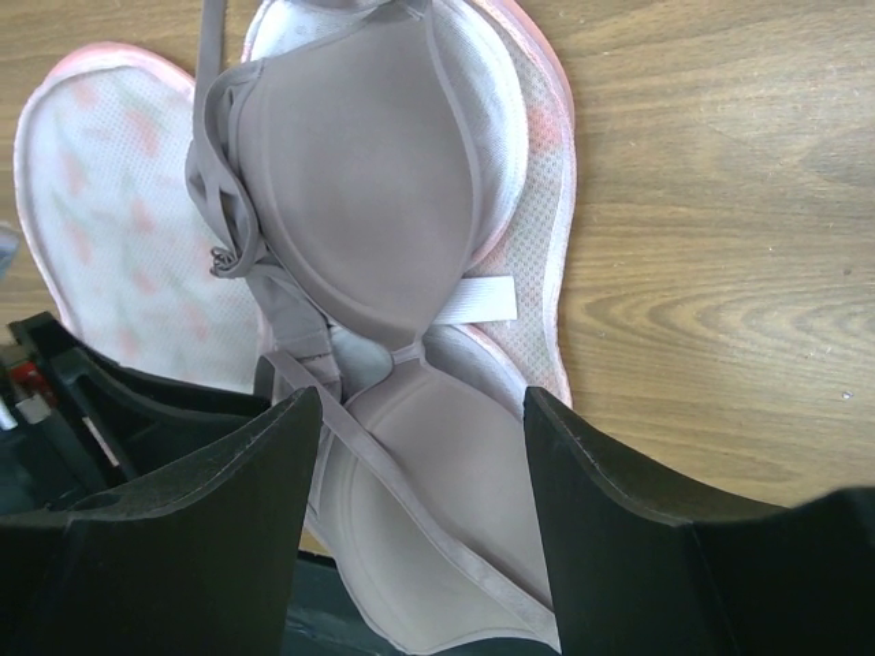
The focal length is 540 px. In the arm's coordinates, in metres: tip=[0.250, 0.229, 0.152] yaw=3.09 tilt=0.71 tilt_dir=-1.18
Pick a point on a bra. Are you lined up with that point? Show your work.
Bra: pixel (357, 179)
Spot straight below the gripper: (515, 314)
Error right in the image ~ -0.069 m
Error up in the image ~ 0.064 m
Image right, in the arm's axes = (cos(yaw), sin(yaw)) = (cos(3.09), sin(3.09)) = (-0.999, 0.052)
Image up, in the arm's axes = (-sin(yaw), cos(yaw)) = (-0.052, -0.999)
Move = error right * image right + error up * image up = -0.069 * (-0.999, 0.052) + 0.064 * (-0.052, -0.999) = (0.066, -0.068) m
New position = tip + move = (0.250, 0.229) + (0.066, -0.068) = (0.316, 0.161) m
Distance to move = sqrt(0.066**2 + (-0.068)**2) = 0.095 m
Lined up (within 0.02 m)? 0.095 >= 0.02, so no
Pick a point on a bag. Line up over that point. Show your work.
Bag: pixel (110, 233)
Spot straight below the gripper: (515, 314)
Error right in the image ~ -0.272 m
Error up in the image ~ 0.036 m
Image right, in the arm's axes = (cos(yaw), sin(yaw)) = (cos(3.09), sin(3.09)) = (-0.999, 0.052)
Image up, in the arm's axes = (-sin(yaw), cos(yaw)) = (-0.052, -0.999)
Move = error right * image right + error up * image up = -0.272 * (-0.999, 0.052) + 0.036 * (-0.052, -0.999) = (0.270, -0.050) m
New position = tip + move = (0.250, 0.229) + (0.270, -0.050) = (0.520, 0.179) m
Distance to move = sqrt(0.270**2 + (-0.050)**2) = 0.275 m
Lined up to begin with (within 0.02 m)? 0.275 >= 0.02, so no
